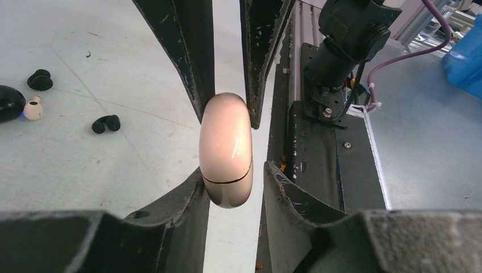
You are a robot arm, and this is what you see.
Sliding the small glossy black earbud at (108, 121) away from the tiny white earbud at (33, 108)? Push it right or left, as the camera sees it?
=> right
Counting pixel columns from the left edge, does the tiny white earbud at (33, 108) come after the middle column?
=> no
